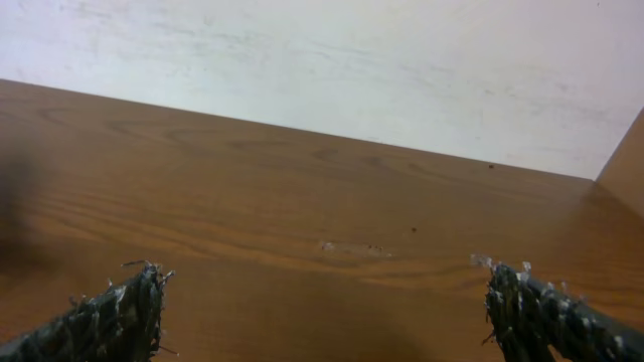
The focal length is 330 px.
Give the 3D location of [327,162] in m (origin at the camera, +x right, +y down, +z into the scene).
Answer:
(0.013, -0.027, 0.518)

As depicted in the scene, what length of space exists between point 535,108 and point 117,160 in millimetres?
666

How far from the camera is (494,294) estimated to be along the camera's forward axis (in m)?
0.091

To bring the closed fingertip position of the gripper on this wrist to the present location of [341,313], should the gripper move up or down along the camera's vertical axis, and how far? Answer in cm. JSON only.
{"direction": "down", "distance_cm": 8.3}

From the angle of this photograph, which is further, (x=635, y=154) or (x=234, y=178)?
(x=635, y=154)

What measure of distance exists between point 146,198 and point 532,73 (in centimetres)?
61.1

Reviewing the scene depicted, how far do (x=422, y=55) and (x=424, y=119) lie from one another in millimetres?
109

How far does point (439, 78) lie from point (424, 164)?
0.146 metres

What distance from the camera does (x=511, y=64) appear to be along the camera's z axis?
0.533 meters

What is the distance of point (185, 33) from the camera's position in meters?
0.533

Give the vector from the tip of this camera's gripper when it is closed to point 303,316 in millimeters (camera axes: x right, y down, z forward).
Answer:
(-13, 81, 182)

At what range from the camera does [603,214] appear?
51.8 cm

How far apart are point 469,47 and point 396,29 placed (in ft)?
0.401

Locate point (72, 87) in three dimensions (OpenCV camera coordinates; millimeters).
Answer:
(-446, -166, 585)

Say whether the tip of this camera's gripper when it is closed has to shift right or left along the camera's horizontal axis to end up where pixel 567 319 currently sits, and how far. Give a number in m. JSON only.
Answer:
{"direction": "right", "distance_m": 0.051}

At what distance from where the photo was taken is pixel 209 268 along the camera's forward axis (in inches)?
11.96

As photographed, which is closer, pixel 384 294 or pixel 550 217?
pixel 384 294

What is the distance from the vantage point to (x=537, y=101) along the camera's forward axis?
1.834 feet

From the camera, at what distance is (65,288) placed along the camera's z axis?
0.864 ft

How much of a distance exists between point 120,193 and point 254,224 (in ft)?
0.522

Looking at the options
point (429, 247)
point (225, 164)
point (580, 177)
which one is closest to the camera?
point (429, 247)

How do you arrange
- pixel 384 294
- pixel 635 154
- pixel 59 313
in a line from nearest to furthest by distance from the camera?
1. pixel 59 313
2. pixel 384 294
3. pixel 635 154

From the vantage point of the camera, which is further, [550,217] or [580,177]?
[580,177]

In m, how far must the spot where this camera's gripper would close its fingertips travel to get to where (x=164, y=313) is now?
0.217

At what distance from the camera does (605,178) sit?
1.983 feet

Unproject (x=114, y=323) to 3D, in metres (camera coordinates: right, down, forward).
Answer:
(-0.048, 0.033, 0.075)

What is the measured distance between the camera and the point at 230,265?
0.310 metres
